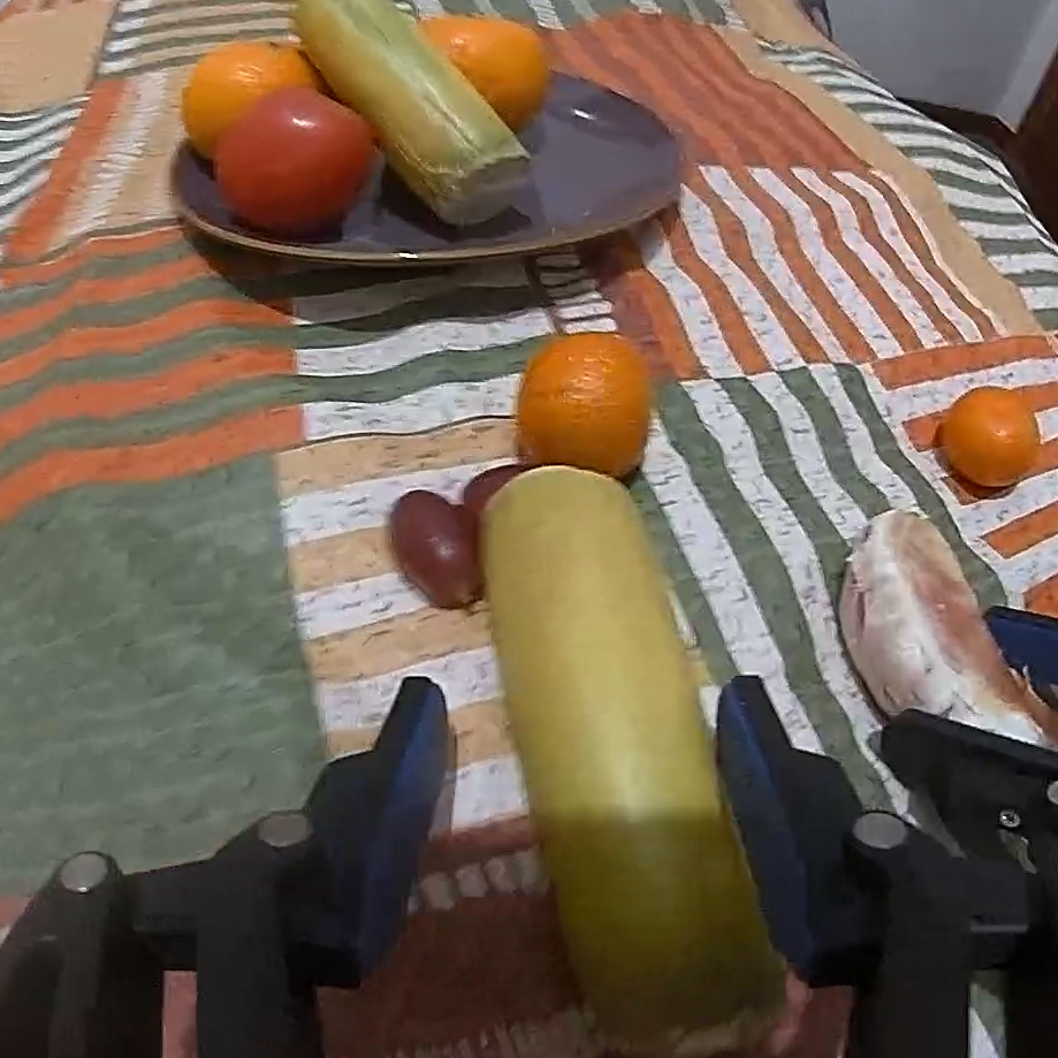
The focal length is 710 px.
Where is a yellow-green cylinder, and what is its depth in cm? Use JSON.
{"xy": [676, 965], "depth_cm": 9.2}
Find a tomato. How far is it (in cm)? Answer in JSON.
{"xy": [292, 160], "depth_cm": 17.4}
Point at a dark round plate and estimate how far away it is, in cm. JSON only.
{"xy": [606, 160], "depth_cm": 24.9}
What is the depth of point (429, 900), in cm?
11.5
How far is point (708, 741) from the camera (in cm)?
11.7
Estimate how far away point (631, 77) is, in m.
0.312
